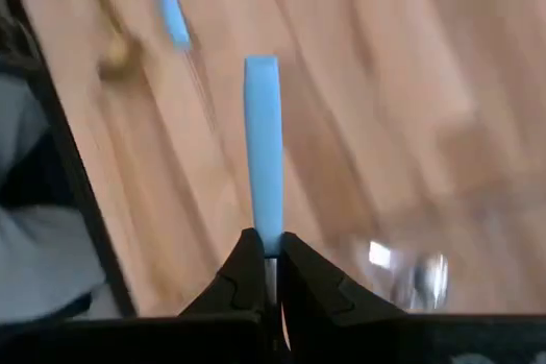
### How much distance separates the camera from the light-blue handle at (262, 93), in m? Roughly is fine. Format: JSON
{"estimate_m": 0.09}

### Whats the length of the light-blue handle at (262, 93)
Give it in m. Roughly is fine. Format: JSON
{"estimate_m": 0.05}

